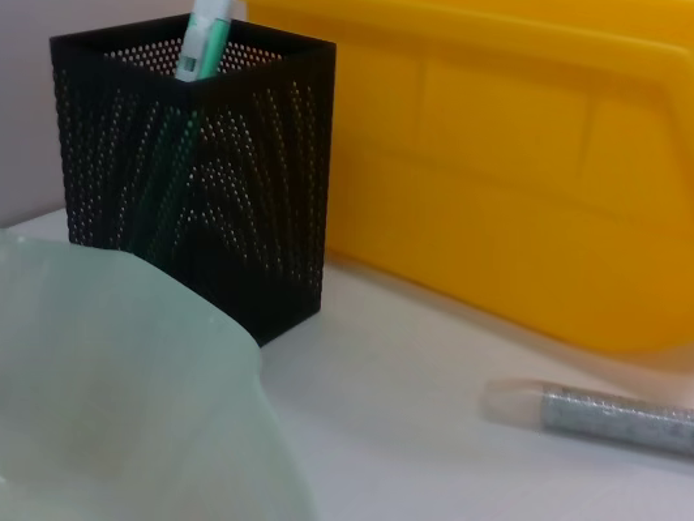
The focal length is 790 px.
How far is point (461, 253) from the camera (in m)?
0.32
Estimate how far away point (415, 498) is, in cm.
23.7
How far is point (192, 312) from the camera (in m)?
0.23
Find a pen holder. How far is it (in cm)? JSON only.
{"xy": [197, 178], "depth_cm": 24.9}
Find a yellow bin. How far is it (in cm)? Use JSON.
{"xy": [513, 174], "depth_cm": 29.1}
